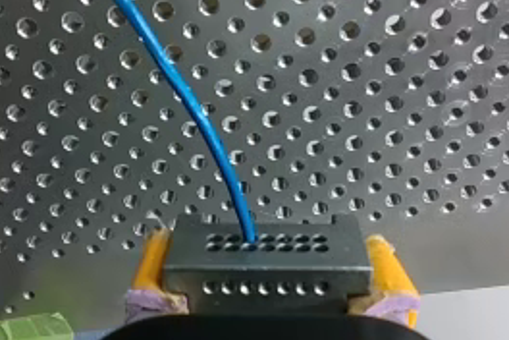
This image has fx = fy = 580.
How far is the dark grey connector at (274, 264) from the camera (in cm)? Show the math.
Physical size: about 3.7 cm
Opposite edges: (164, 264), (369, 264)
Size in pixels = 369 - 164 = 205 px
Distance = focal length * physical size / size in pixels = 580 * 3.7 / 205 = 10.5 cm
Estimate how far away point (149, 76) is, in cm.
26.7
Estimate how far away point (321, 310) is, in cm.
10.9
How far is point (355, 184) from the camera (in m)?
0.31
